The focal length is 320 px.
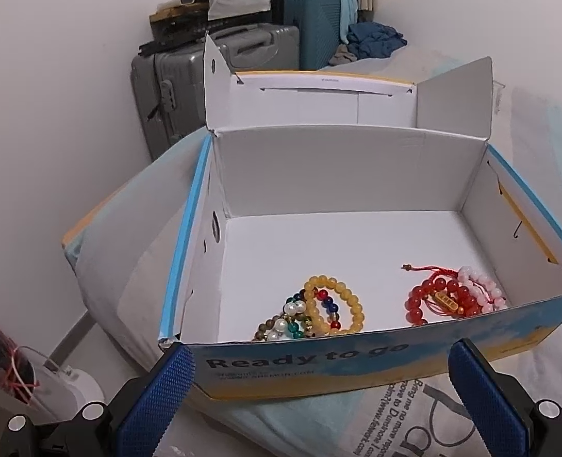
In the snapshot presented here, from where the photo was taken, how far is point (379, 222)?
38.9 cm

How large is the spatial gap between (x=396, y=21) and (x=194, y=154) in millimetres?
1125

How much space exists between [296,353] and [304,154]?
0.235 meters

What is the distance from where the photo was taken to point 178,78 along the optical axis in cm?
63.4

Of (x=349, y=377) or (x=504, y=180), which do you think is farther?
(x=504, y=180)

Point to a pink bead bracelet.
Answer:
[483, 287]

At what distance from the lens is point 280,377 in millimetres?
199

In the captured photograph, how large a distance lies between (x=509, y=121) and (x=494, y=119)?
0.190ft

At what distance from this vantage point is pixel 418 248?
354 mm

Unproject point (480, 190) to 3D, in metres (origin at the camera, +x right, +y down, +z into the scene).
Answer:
(0.258, -0.056, 0.354)

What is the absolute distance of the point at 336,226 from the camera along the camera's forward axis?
0.383 meters

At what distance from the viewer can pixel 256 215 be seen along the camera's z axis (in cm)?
40.0

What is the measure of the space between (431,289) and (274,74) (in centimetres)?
43.7

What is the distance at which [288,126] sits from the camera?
0.323m

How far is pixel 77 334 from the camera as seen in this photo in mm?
847

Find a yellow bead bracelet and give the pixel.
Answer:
(348,304)

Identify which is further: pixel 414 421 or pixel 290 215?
pixel 290 215

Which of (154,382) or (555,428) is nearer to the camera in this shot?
(555,428)

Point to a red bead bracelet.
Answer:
(431, 303)

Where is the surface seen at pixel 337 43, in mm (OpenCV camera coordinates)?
(185, -691, 1017)
